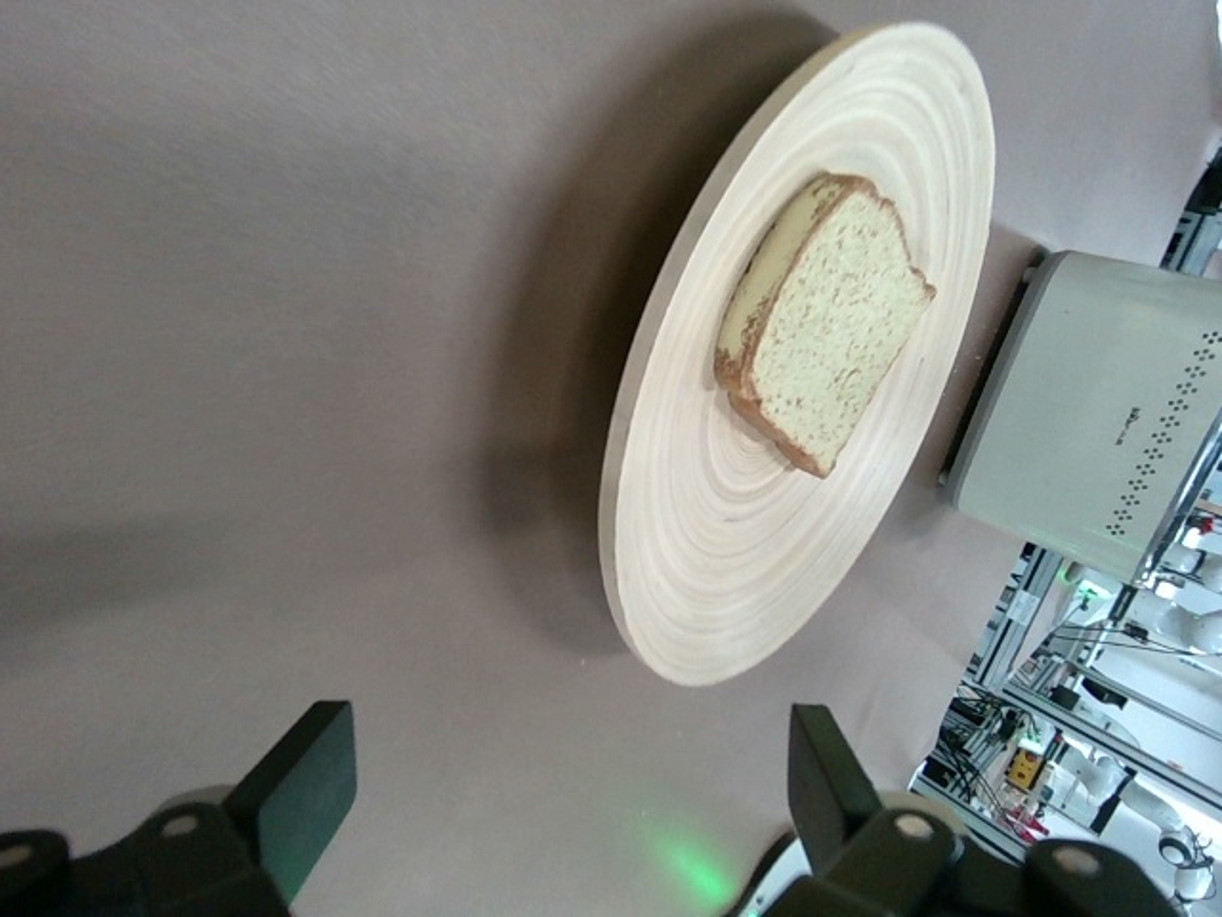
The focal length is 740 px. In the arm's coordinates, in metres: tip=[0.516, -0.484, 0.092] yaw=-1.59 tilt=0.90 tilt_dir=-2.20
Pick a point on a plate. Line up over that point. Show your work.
Plate: at (766, 554)
Going straight down, the gripper lands at: (342, 554)
Gap right in the picture ≈ 0.208 m
Gap up in the picture ≈ -0.110 m
Picture right, in the arm's axes = (cos(yaw), sin(yaw)) = (cos(-1.59), sin(-1.59)) = (-0.019, -1.000)
Picture up, in the arm's axes = (-sin(yaw), cos(yaw)) = (1.000, -0.019)
Move = gap right × picture right + gap up × picture up = 0.208 × (-0.019, -1.000) + (-0.110) × (1.000, -0.019) = (-0.114, -0.206) m
New position = tip + move = (0.516, -0.484) + (-0.114, -0.206) = (0.402, -0.690) m
Distance to move = √((-0.114)² + (-0.206)²) = 0.235 m
Lined up before the move (within 0.02 m)? 0.235 ≥ 0.02, so no
